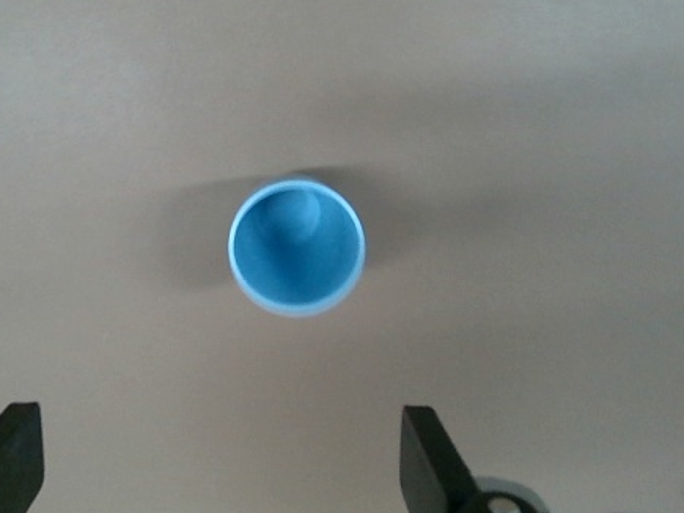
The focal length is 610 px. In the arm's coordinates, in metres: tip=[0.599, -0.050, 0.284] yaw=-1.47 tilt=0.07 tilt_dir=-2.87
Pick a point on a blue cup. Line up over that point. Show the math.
Blue cup: pixel (297, 243)
Where the gripper would land: (238, 266)
Gap right in the image ≈ 0.042 m
Gap up in the image ≈ -0.005 m (measured in the arm's xy plane; from this camera angle, the point appears above the landing spot)
Image right, in the arm's axes = (cos(yaw), sin(yaw)) = (cos(-1.47), sin(-1.47)) = (0.101, -0.995)
Image up, in the arm's axes = (-sin(yaw), cos(yaw)) = (0.995, 0.101)
Move = gap right × image right + gap up × image up = 0.042 × (0.101, -0.995) + (-0.005) × (0.995, 0.101) = (-0.001, -0.042) m
New position = tip + move = (0.599, -0.050) + (-0.001, -0.042) = (0.598, -0.092) m
Length of the move = √((-0.001)² + (-0.042)²) = 0.042 m
Lined up to begin with (within 0.02 m)? 0.042 ≥ 0.02, so no
